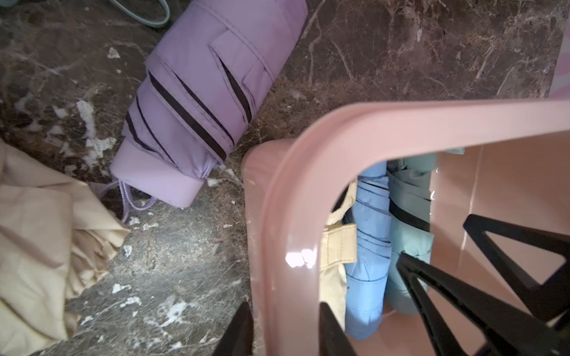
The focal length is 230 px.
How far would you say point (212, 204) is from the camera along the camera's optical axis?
18.9cm

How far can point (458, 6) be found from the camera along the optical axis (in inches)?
9.75

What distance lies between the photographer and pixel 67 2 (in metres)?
0.133

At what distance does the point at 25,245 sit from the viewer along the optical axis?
103 millimetres

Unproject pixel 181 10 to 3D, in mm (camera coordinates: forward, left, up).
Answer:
(154, 68, 103)

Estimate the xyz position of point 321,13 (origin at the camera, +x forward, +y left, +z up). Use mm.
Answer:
(192, -30, 126)

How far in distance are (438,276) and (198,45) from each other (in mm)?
187

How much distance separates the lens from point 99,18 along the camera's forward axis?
14.0cm

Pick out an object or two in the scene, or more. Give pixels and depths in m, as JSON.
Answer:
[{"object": "lilac umbrella", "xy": [204, 97], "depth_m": 0.133}]

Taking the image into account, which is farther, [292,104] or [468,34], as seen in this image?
[468,34]

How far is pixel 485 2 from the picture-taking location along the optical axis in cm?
26.2

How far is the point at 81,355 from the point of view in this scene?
0.571 ft

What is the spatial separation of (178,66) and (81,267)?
4.39 inches

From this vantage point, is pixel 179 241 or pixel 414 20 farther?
pixel 414 20

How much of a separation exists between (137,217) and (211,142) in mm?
85

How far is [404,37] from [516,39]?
0.637ft

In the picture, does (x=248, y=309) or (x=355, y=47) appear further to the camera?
(x=355, y=47)

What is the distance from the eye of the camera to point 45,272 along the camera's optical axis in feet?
0.348
